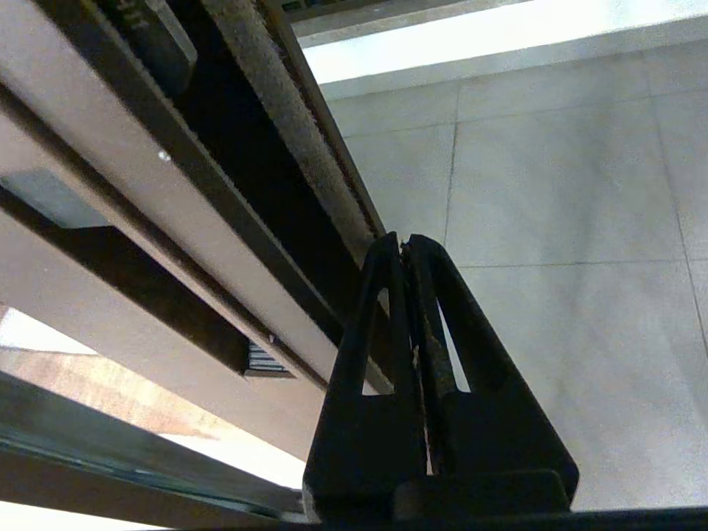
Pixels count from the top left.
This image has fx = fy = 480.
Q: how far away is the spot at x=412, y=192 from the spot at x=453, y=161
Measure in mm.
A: 148
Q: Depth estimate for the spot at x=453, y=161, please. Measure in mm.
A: 1370
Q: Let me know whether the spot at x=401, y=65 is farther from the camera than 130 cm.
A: yep
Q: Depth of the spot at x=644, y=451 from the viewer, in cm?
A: 87.7
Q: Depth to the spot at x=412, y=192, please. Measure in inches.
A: 54.3
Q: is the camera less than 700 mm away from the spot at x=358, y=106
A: nope
